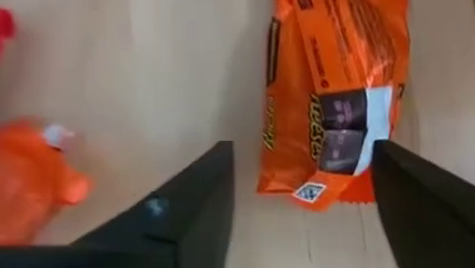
For the TCP to aim directly at the orange packet located at column 332, row 105, the required in-plane correction is 0.3 inches right and 0.3 inches up.
Relative to the camera, the orange packet located at column 332, row 105 sits at a depth of 5.0 inches.
